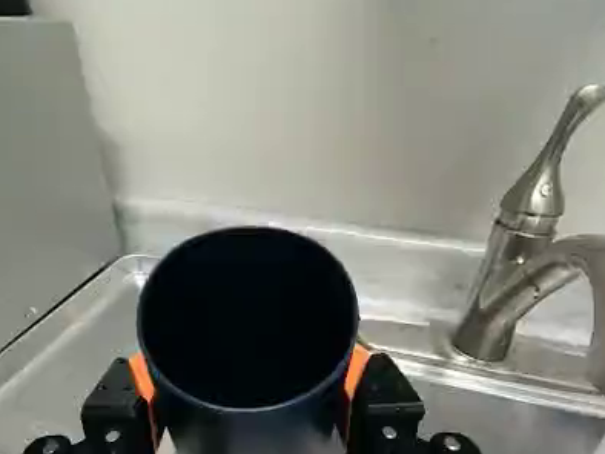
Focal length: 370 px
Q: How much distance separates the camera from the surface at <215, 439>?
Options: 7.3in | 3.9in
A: 3.9in
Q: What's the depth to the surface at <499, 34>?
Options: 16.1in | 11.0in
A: 16.1in
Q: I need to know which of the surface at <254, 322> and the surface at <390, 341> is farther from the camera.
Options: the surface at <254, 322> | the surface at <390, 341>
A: the surface at <390, 341>
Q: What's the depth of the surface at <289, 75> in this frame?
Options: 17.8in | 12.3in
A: 17.8in
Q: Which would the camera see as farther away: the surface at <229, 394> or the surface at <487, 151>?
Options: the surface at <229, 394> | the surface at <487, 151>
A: the surface at <487, 151>
